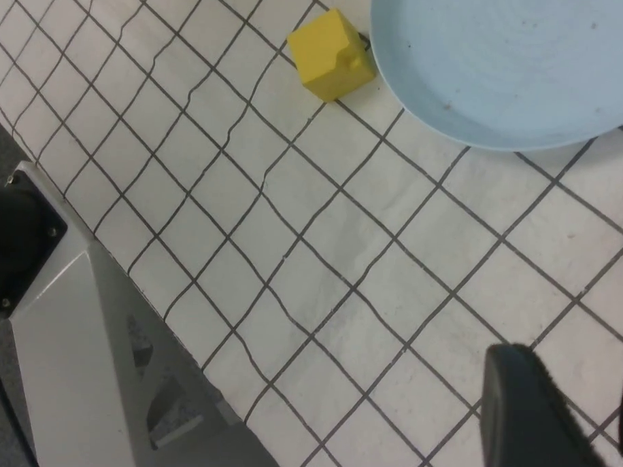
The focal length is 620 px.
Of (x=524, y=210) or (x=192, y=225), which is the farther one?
(x=192, y=225)

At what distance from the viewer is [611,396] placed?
11.53 inches

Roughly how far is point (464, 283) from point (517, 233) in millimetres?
39

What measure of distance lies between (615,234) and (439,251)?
0.090m

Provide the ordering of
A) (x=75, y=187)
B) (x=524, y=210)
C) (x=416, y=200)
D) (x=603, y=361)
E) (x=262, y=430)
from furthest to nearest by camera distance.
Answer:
(x=75, y=187), (x=262, y=430), (x=416, y=200), (x=524, y=210), (x=603, y=361)

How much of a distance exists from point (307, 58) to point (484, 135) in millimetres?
113

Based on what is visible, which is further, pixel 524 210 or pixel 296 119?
pixel 296 119

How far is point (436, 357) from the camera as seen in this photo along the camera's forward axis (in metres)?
0.339

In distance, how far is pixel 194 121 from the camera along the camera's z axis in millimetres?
452

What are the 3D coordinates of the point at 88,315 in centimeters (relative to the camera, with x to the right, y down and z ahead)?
(-17.7, 6.5, 49.7)

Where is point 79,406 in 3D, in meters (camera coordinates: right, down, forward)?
(-0.192, 0.144, 0.518)

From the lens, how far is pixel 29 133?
54.5cm

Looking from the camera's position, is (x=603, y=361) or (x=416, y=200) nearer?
(x=603, y=361)

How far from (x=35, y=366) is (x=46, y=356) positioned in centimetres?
1.4

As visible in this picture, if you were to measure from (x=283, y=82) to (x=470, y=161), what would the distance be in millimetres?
143

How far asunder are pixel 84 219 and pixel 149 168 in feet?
0.243

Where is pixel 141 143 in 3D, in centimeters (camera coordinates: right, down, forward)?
(-12.9, -6.9, 47.6)

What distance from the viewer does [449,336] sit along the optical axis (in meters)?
0.336

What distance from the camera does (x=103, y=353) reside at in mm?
505

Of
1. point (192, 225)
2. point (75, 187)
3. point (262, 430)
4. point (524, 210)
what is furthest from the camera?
point (75, 187)

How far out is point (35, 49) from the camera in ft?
1.830

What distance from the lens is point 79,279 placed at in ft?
1.610

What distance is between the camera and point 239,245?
0.417 metres
